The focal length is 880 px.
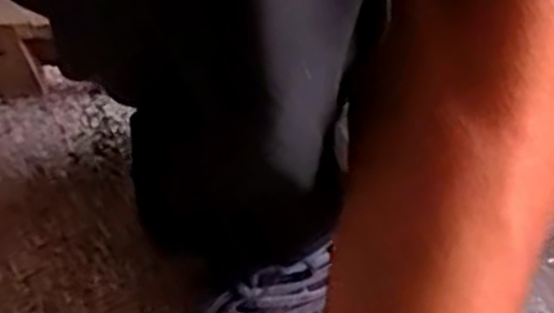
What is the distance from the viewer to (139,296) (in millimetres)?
537

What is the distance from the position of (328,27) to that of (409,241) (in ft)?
0.283

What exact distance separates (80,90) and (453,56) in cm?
39.7

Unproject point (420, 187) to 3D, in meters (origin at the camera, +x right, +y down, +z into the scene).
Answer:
(0.046, 0.010, 0.278)

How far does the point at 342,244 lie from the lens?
0.307 m

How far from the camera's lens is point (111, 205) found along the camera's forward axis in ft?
1.870

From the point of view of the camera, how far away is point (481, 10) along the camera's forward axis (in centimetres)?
26.0

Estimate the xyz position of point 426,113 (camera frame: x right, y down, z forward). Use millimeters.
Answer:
(47, -13, 276)

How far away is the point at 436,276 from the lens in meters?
0.274

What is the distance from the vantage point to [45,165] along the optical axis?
1.937 feet

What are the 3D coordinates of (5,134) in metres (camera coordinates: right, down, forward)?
(-0.180, -0.014, 0.604)

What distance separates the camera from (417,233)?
0.278 meters

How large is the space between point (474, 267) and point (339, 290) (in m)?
0.055

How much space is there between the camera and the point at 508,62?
25.6cm

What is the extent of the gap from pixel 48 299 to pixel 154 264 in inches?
2.57

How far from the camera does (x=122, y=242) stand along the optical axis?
0.556m

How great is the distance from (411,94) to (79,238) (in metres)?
0.331

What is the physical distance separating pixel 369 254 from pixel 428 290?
0.089 feet
